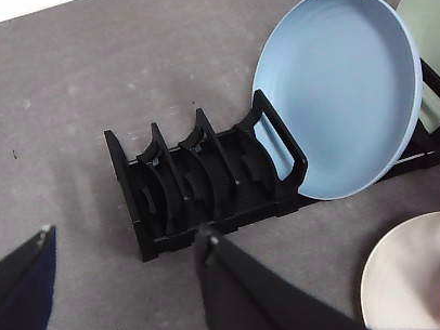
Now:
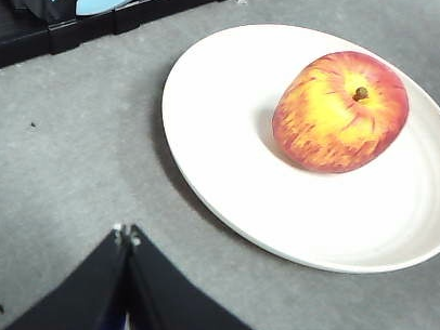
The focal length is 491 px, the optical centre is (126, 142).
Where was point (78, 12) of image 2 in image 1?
[299, 192]
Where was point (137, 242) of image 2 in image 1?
on the gripper
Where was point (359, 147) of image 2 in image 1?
out of view
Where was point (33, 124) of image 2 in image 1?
hidden
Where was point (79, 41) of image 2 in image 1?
[299, 206]
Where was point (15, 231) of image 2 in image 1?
out of view
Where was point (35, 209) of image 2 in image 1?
out of view
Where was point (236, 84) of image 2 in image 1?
[430, 261]
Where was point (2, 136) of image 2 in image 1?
hidden
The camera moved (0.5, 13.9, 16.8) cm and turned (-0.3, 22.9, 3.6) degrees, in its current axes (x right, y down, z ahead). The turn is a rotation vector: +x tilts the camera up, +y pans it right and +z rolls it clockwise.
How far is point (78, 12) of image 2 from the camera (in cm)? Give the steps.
In image 1: (299, 192)
Lens distortion: small
Without the rotation = (299, 192) rotated by (0.3, -22.9, -3.6) degrees = (99, 182)
Disparity in y = 182 − 12 = 170 px
Pixels from centre = 182 − 142 = 40 px
Depth = (focal length × move down − pixels from centre × move ahead) ÷ disparity = (491 × 13.9 − 40 × 16.8) ÷ 170 = (6824.9 − 672) ÷ 170 = 6152.9 ÷ 170 = 36.2 cm
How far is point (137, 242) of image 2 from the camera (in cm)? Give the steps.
In image 1: it moves with the camera, so can't triangulate
Depth by eye ≈ 11.7 cm
